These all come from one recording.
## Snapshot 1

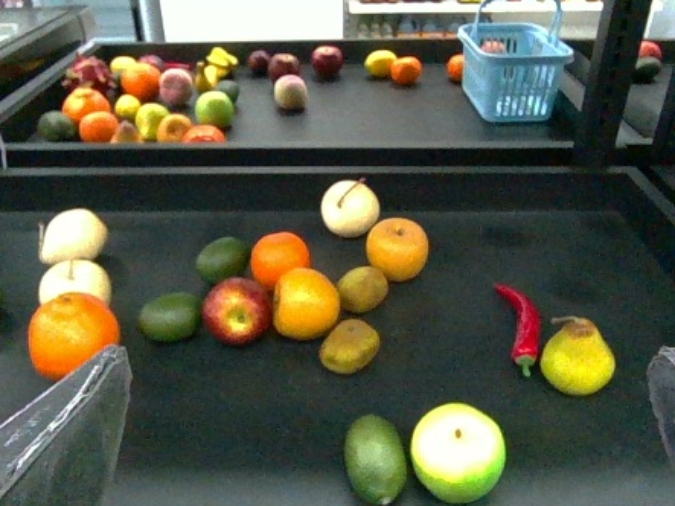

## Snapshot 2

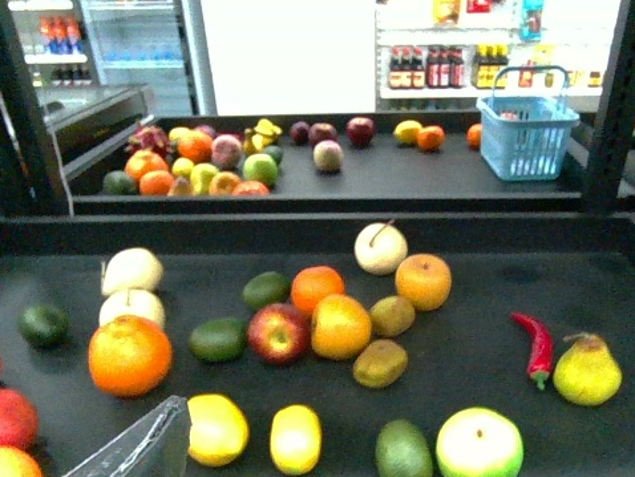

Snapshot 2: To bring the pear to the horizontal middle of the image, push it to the left.
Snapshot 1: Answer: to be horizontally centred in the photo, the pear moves right.
